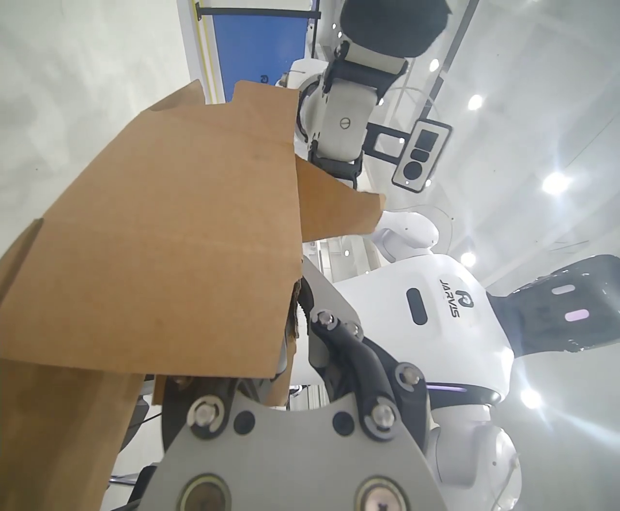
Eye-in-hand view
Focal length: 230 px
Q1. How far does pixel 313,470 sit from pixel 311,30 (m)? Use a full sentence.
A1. The segment joining pixel 311,30 and pixel 313,470 has a length of 3.33 m.

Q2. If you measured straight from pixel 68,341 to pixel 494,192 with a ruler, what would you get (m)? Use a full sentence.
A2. The actual distance between pixel 68,341 and pixel 494,192 is close to 5.46 m.

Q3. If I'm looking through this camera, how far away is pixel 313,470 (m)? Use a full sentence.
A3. From where the picture was taken, pixel 313,470 is about 0.05 m away.

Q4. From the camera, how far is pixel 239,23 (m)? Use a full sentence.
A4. Looking through the camera, pixel 239,23 is about 2.13 m away.

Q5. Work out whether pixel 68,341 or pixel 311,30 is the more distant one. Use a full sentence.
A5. Between pixel 68,341 and pixel 311,30, the greater distance from the camera belongs to pixel 311,30.

